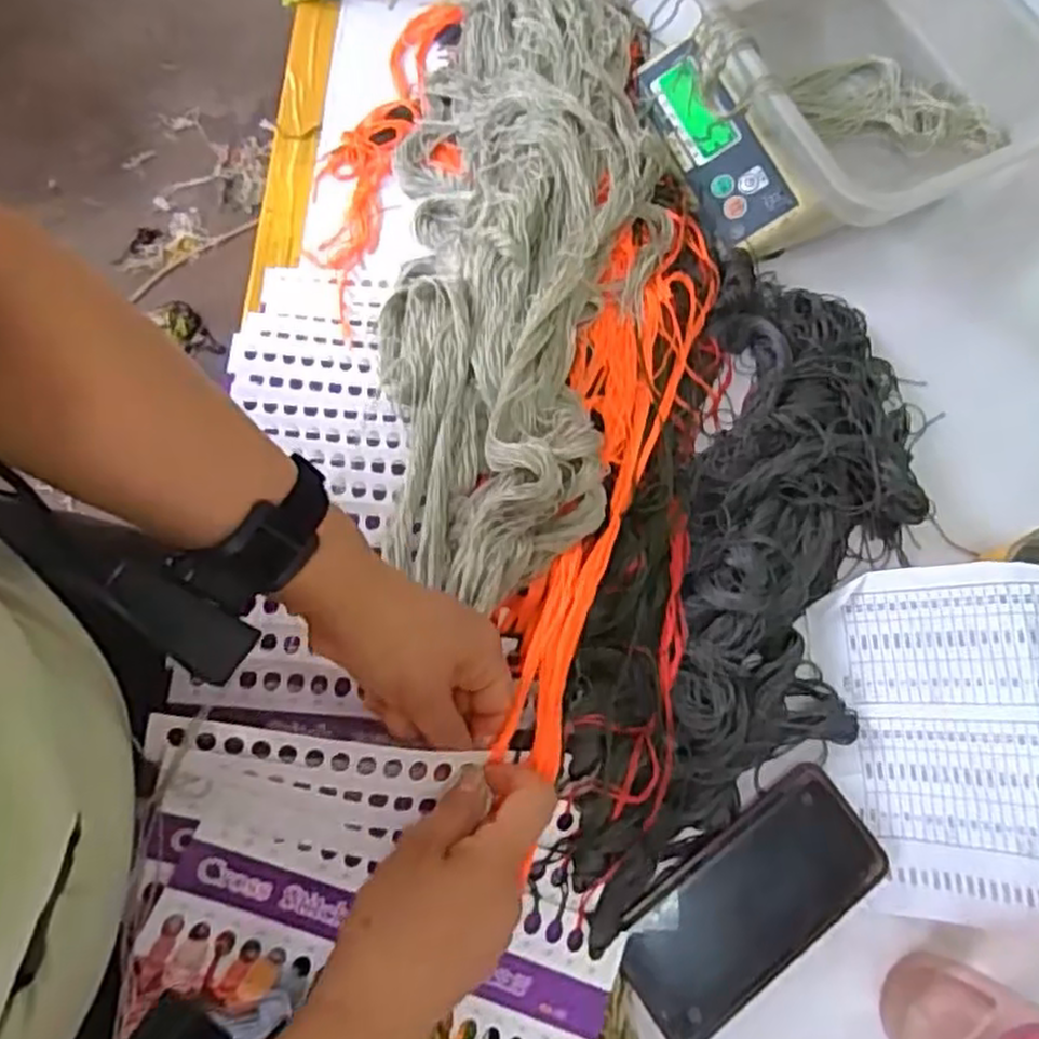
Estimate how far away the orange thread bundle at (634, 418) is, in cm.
55.9
